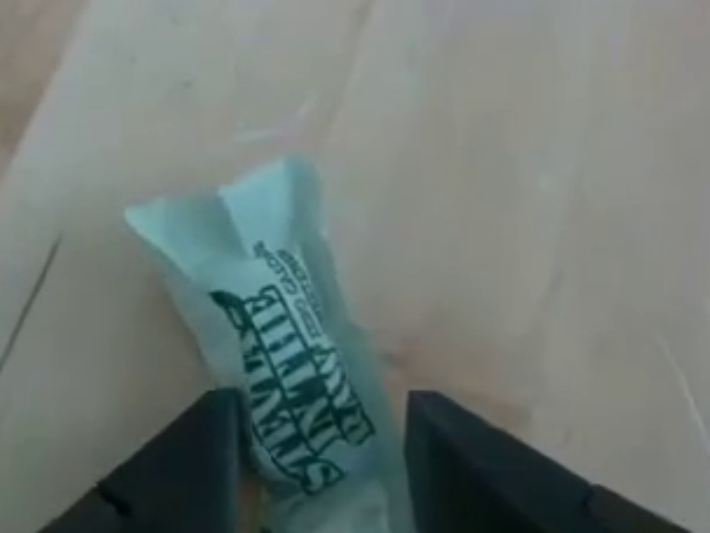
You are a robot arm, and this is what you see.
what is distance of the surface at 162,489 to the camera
Approximately 0.072 meters.
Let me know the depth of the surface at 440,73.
Approximately 0.135 meters.
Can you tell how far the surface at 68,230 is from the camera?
Approximately 0.110 meters.
